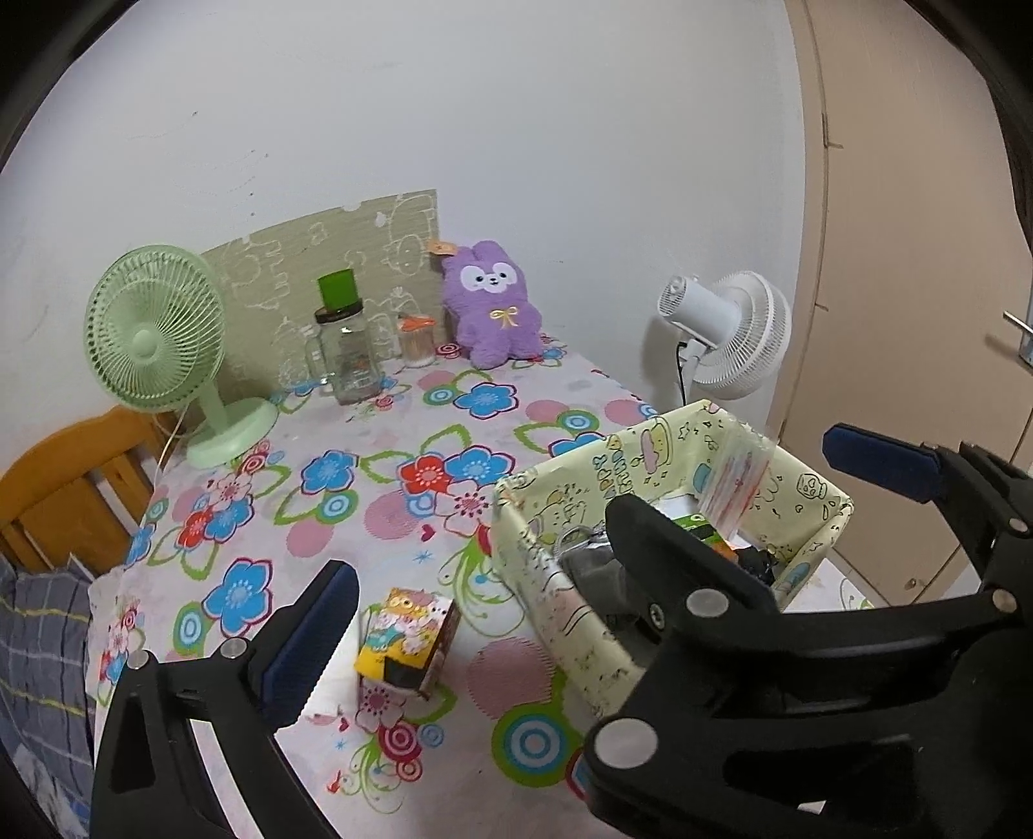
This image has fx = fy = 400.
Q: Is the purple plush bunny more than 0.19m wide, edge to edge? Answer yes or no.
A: no
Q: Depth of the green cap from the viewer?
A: The green cap has a depth from the camera of 0.456m.
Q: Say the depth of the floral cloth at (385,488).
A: The estimated depth of the floral cloth at (385,488) from the camera is 0.387m.
